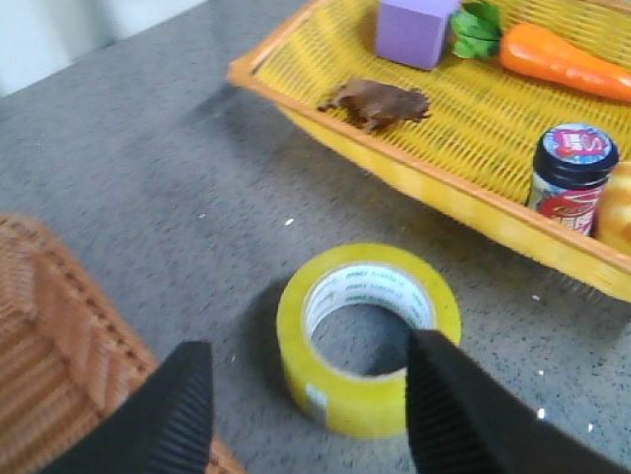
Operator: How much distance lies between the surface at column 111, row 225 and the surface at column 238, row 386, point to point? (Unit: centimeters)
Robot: Approx. 16.1 cm.
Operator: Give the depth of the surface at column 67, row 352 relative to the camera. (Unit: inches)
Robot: Approx. 14.3 in.
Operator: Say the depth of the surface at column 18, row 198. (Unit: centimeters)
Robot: Approx. 45.6 cm.
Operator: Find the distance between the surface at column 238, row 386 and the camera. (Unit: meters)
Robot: Approx. 0.372 m.
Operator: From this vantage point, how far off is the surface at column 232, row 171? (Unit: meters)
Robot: Approx. 0.478 m.
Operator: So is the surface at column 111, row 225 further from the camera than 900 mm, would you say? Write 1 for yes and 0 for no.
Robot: 0
